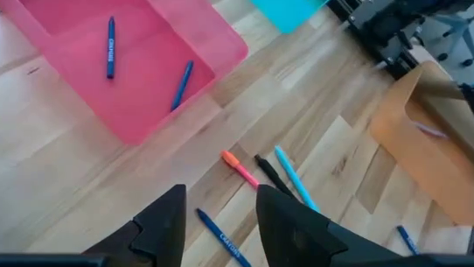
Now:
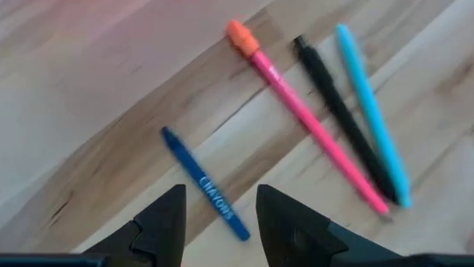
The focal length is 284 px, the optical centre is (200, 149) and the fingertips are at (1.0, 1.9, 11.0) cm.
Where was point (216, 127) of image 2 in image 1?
[223, 206]
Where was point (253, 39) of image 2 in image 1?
[234, 158]
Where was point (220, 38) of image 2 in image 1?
[218, 159]
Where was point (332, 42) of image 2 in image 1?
[273, 155]
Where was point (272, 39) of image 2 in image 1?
[243, 158]
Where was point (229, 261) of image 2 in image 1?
out of view
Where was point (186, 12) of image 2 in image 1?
[199, 148]
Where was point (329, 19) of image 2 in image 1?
[270, 144]
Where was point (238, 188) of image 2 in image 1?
[240, 239]
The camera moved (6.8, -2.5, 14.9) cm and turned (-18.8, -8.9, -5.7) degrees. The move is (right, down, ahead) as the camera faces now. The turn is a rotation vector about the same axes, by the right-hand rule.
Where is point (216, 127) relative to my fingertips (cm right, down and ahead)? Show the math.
Same point in image 1: (223, 206)
Lens distortion: small
Without the rotation = (223, 206) rotated by (18.8, 8.9, 5.7) degrees = (267, 116)
Disparity in x = 267 − 216 = 51 px
Pixels from centre = 267 − 200 = 67 px
Depth = (focal length × move right − pixels from centre × move ahead) ÷ disparity = (284 × 6.8 − 67 × 14.9) ÷ 51 = (1931.2 − 998.3) ÷ 51 = 932.9 ÷ 51 = 18.3 cm
Right of the camera = (x − centre x) × depth ÷ focal length = (216 − 200) × 18.3 ÷ 284 = 1.0 cm
Down from the camera = (y − centre y) × depth ÷ focal length = (127 − 149) × 18.3 ÷ 284 = -1.4 cm
Offset = (right, down, depth) − fingertips = (1.0, -1.4, 18.3) − (1.0, 1.9, 11.0) = (0.0, -3.3, 7.3) cm
Between the fingers? no
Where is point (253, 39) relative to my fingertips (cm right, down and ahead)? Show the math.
Same point in image 1: (234, 158)
Lens distortion: small
Without the rotation = (234, 158) rotated by (18.8, 8.9, 5.7) degrees = (287, 67)
Disparity in x = 287 − 253 = 34 px
Pixels from centre = 287 − 200 = 87 px
Depth = (focal length × move right − pixels from centre × move ahead) ÷ disparity = (284 × 6.8 − 87 × 14.9) ÷ 34 = (1931.2 − 1296.3) ÷ 34 = 634.9 ÷ 34 = 18.7 cm
Right of the camera = (x − centre x) × depth ÷ focal length = (253 − 200) × 18.7 ÷ 284 = 3.5 cm
Down from the camera = (y − centre y) × depth ÷ focal length = (39 − 149) × 18.7 ÷ 284 = -7.2 cm
Offset = (right, down, depth) − fingertips = (3.5, -7.2, 18.7) − (1.0, 1.9, 11.0) = (2.5, -9.1, 7.7) cm
Between the fingers? no
